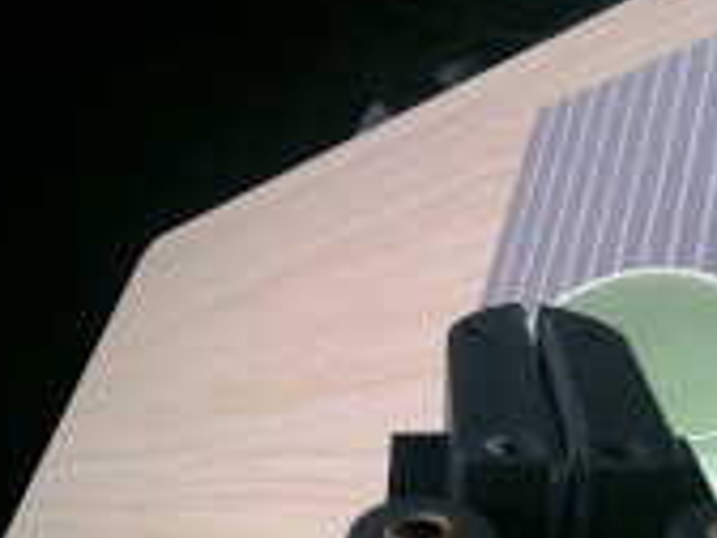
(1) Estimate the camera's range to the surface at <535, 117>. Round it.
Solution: About 46 centimetres from the camera.
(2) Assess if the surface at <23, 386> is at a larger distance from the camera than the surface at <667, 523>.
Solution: Yes.
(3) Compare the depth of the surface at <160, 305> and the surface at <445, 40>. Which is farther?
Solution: The surface at <445, 40>.
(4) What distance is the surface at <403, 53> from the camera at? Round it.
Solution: Around 171 centimetres.
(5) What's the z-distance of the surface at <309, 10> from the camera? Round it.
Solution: That's 166 centimetres.
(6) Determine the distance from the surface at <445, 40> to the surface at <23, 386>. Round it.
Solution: The distance is about 92 centimetres.
